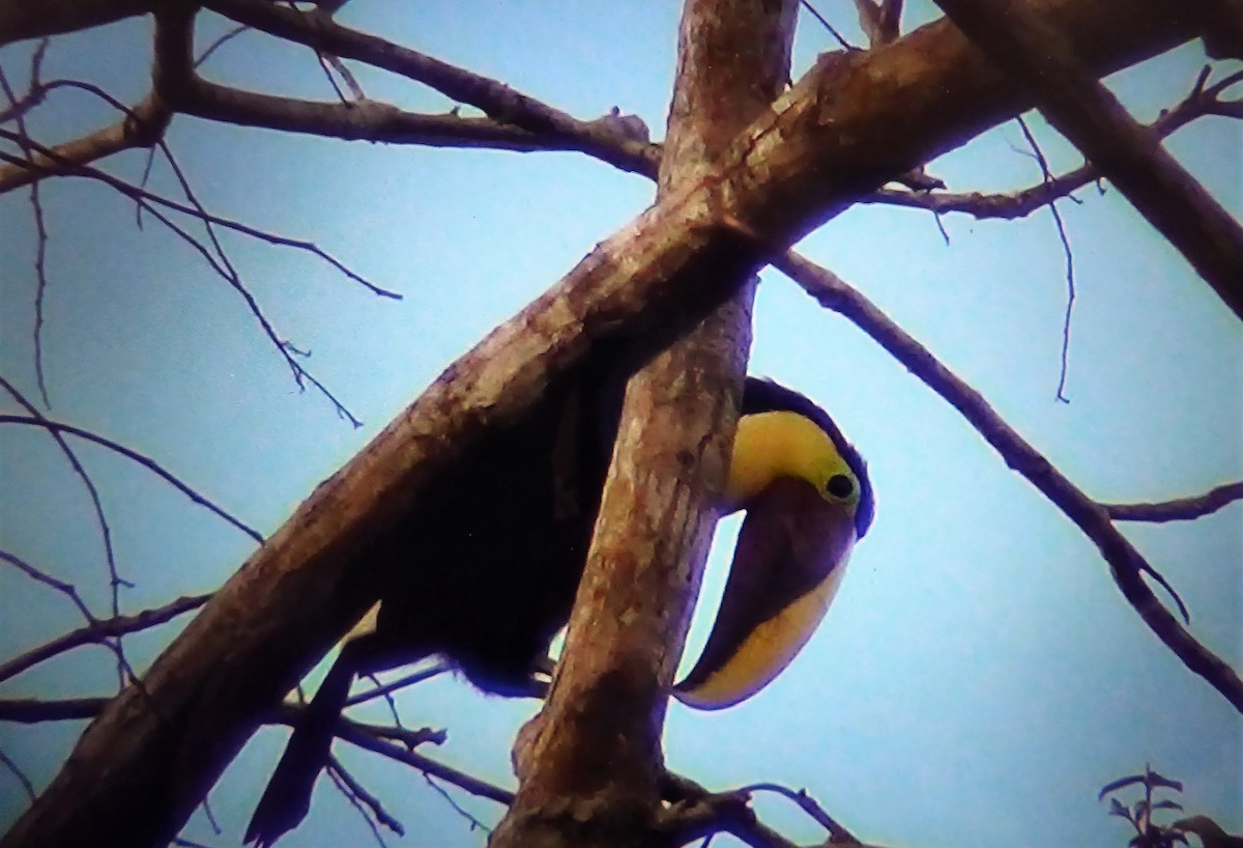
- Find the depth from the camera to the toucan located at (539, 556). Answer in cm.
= 100.7
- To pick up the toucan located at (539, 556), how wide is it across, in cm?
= 20.3
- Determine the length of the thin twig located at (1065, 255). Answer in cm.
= 17.2
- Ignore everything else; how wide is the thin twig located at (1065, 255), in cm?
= 0.6
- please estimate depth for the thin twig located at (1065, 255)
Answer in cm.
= 96.4
